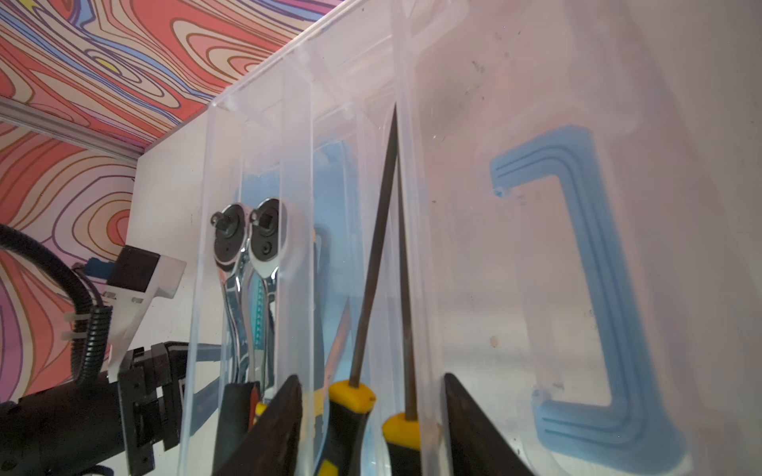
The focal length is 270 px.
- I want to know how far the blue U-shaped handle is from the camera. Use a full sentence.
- The blue U-shaped handle is at a depth of 16.0 centimeters.
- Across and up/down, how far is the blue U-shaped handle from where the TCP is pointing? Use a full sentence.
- To face the blue U-shaped handle head-on, the hand should translate 15.8 centimeters right and 8.4 centimeters down.
